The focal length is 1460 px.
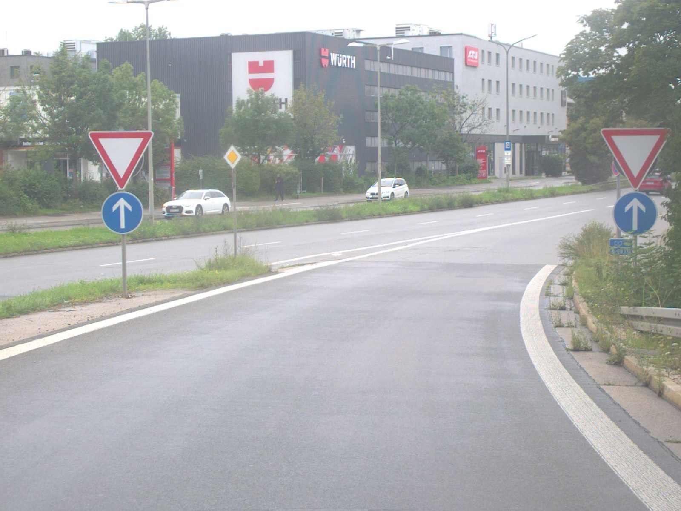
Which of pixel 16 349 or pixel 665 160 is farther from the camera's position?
pixel 665 160

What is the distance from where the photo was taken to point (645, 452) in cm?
1006

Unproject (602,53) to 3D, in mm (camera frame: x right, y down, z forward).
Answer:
(4651, -3551, 25926)

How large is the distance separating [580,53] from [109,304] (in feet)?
30.5

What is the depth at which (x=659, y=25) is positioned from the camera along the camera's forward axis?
24.3 meters

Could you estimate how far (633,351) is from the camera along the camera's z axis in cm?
1596

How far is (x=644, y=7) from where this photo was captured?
24.2m

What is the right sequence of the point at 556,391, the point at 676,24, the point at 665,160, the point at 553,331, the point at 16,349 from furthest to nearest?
the point at 665,160 > the point at 676,24 > the point at 553,331 > the point at 16,349 > the point at 556,391

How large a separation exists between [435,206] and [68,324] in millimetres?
55329

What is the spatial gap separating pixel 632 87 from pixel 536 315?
5451 millimetres

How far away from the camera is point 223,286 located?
93.1 feet

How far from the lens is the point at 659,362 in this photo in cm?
1462

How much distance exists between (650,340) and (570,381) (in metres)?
3.20

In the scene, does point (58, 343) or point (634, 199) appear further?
point (634, 199)

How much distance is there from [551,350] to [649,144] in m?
8.49

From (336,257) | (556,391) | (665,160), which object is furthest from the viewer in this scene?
(336,257)

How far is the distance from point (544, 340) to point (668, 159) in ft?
24.0

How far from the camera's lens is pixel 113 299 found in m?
25.5

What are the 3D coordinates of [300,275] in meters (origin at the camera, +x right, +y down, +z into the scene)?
(-0.90, 0.45, 32.79)

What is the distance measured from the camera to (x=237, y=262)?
33298 millimetres

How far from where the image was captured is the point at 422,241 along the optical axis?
48156 millimetres

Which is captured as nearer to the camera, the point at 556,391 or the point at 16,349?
the point at 556,391

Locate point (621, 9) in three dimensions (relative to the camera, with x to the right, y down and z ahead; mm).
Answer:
(5038, -4373, 26227)
